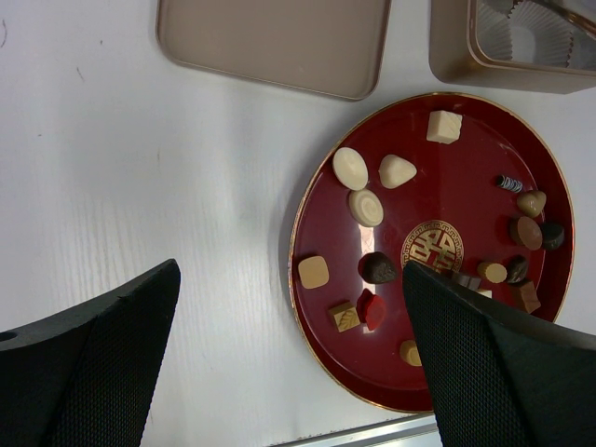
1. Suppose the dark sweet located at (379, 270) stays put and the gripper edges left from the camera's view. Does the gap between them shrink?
no
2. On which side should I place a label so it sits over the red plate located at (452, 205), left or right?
right
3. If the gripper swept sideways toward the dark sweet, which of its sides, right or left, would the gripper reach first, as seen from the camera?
left
